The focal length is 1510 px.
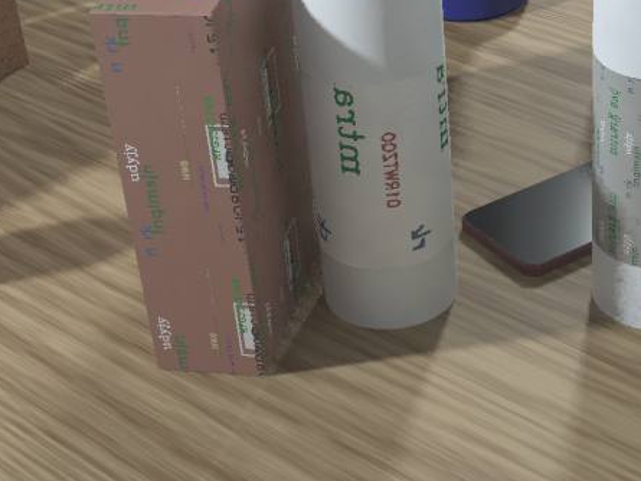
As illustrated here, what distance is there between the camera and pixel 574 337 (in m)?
0.81

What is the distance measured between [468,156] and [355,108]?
237 millimetres

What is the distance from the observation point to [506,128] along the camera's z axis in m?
1.01

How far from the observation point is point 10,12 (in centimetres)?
113.0

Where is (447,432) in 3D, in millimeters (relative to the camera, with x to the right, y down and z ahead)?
(63, 96, 753)

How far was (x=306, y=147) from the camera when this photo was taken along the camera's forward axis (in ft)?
2.84

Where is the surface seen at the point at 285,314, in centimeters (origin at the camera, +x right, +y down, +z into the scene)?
(-1.9, 4.1, 84.0)

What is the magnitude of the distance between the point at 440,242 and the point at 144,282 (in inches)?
6.26

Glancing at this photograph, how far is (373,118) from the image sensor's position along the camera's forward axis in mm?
759

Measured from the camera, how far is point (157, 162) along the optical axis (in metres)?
0.74

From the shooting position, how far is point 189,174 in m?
0.74

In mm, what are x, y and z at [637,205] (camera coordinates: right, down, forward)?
(162, -18, 767)

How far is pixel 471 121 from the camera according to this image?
101.9 centimetres

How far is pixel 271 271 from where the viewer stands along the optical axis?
808mm
